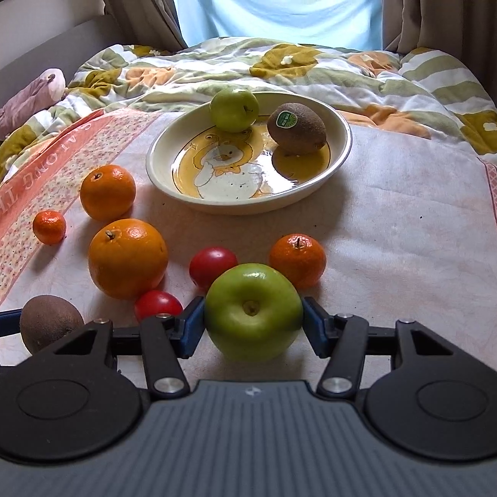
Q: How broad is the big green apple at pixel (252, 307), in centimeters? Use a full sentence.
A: Side to side, the width of the big green apple at pixel (252, 307) is about 4.4 centimetres.
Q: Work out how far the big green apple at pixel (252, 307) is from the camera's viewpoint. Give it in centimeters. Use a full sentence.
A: The depth of the big green apple at pixel (252, 307) is 12.1 centimetres.
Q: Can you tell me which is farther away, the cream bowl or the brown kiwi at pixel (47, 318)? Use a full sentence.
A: Looking at the cream bowl and the brown kiwi at pixel (47, 318), the one further back is the cream bowl.
